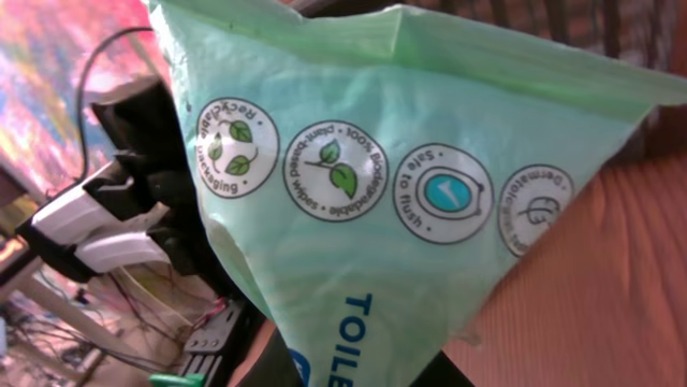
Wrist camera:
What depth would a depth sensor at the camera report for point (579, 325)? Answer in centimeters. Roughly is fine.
roughly 26 centimetres
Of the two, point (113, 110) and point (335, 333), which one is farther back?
point (113, 110)
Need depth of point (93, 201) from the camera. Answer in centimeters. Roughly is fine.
roughly 36 centimetres
